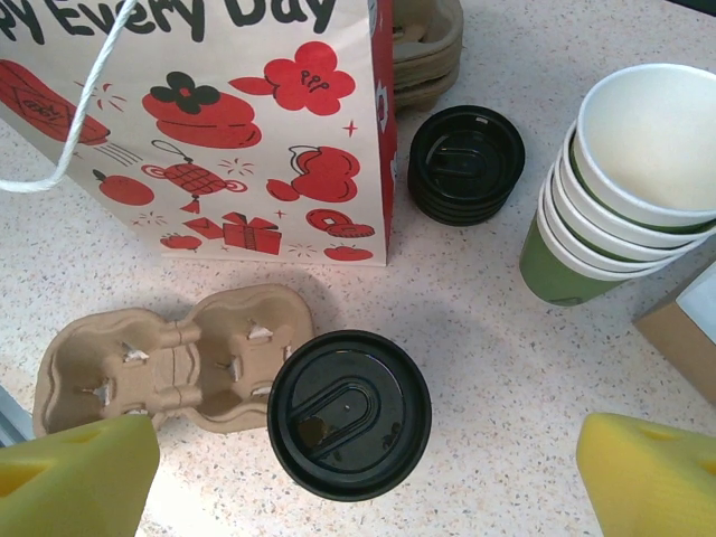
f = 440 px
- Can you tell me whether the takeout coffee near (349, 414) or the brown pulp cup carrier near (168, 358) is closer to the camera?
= takeout coffee
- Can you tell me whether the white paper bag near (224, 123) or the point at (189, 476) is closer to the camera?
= white paper bag near (224, 123)
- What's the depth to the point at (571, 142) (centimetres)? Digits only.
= 23.0
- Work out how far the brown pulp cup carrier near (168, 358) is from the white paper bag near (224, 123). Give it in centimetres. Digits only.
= 18.8
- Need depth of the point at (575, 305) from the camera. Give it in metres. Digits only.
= 0.355
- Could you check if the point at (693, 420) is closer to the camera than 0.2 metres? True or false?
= false
